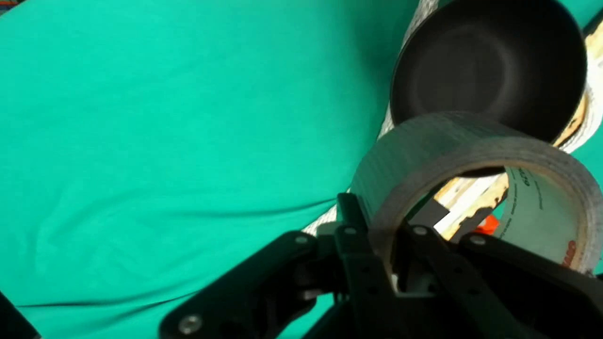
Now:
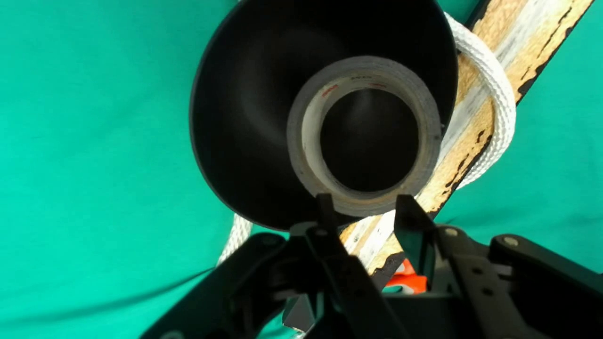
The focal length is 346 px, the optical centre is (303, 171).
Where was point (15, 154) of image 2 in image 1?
[230, 88]
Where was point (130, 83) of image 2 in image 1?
[324, 49]
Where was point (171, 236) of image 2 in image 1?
[316, 167]
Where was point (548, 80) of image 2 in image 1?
out of view
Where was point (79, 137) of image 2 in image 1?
[277, 83]
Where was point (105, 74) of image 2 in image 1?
[309, 40]
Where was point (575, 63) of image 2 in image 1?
out of view
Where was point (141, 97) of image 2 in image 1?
[328, 60]
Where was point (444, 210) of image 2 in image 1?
hidden
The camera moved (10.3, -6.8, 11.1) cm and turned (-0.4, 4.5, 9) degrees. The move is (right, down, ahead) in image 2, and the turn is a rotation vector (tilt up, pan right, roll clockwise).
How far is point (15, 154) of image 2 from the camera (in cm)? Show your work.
Match in image 1: (230, 88)
Lens distortion: small
With the camera's turn undone = (230, 88) rotated by (0.4, -4.5, -9) degrees = (188, 99)
Parallax in x = 188 - 15 = 173 px
Pixels from centre = 188 - 303 = -115 px
Depth = (focal length * move right - pixels from centre * move ahead) / parallax = (346 * 10.3 - (-115) * 11.1) / 173 = (3563.8 - (-1276.5)) / 173 = 4840.3 / 173 = 28.0 cm
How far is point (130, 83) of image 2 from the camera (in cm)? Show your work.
Match in image 1: (324, 49)
Lens distortion: small
With the camera's turn undone = (324, 49) rotated by (0.4, -4.5, -9) degrees = (277, 47)
Parallax in x = 277 - 130 = 147 px
Pixels from centre = 277 - 303 = -26 px
Depth = (focal length * move right - pixels from centre * move ahead) / parallax = (346 * 10.3 - (-26) * 11.1) / 147 = (3563.8 - (-288.6)) / 147 = 3852.4 / 147 = 26.2 cm
